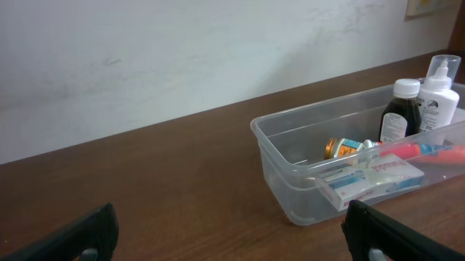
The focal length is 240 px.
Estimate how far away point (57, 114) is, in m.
0.53
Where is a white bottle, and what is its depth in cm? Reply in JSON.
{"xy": [437, 98], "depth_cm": 33.0}
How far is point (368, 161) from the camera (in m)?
0.27
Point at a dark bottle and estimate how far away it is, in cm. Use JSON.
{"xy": [401, 118], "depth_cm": 35.2}
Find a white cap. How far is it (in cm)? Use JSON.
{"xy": [405, 85], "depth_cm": 33.6}
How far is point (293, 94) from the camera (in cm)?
66.9
